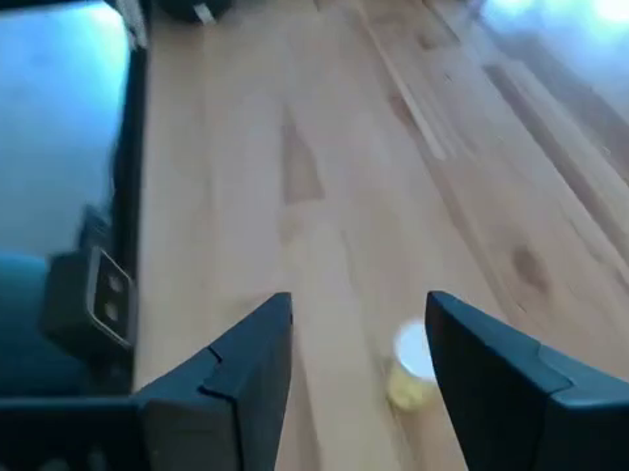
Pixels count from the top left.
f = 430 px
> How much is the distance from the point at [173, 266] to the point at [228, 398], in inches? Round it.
Straight line: 9 in.
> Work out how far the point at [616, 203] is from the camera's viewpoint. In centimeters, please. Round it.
Roughly 30 cm.
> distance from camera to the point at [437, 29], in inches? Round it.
Depth: 17 in.
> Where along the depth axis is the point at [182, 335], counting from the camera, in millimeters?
I'd estimate 251 mm.
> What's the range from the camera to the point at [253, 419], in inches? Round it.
Estimated at 3 in.
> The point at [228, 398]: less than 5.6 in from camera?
yes
